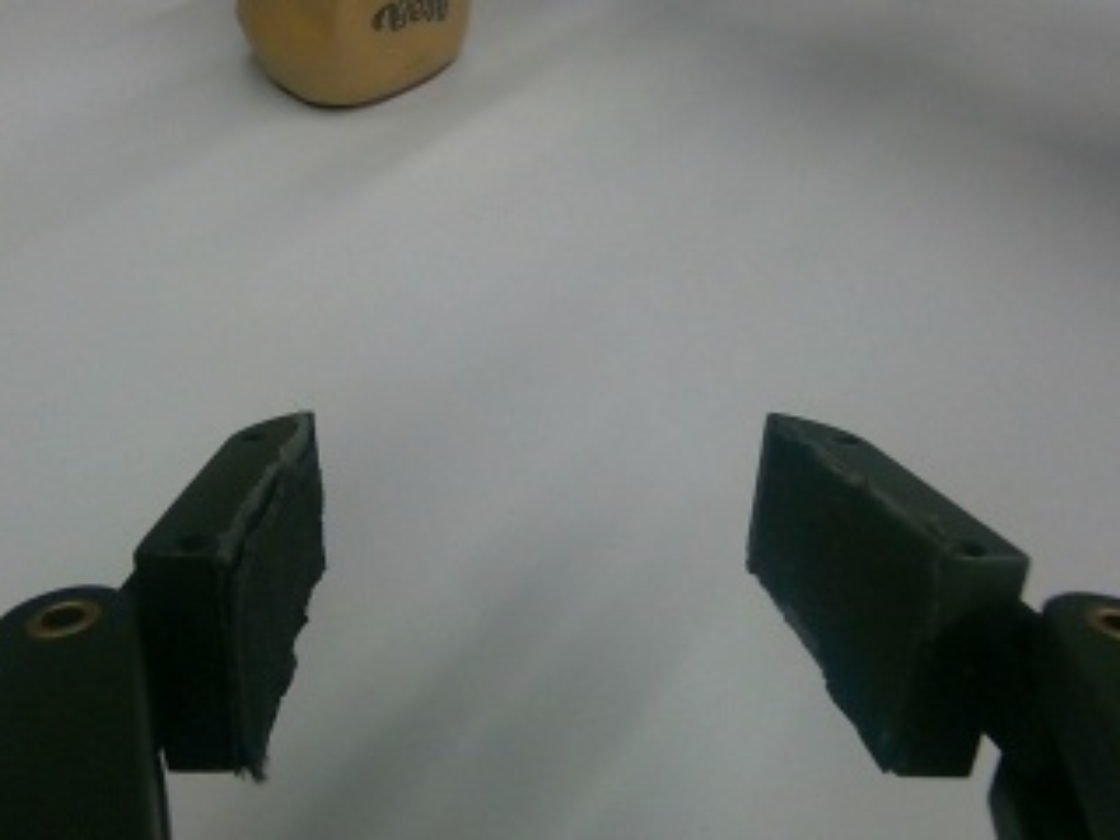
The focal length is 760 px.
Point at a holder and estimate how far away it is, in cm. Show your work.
Location: (355, 43)
Endpoints: (253, 54), (456, 54)
Span in the image = 456 - 253 = 203 px
True span ≈ 7.5 cm
Distance = focal length · true span / span in the image = 760 · 7.5 / 203 = 28.1 cm
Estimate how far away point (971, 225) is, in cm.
27.4
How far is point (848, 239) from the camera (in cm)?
26.5
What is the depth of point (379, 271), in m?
0.24
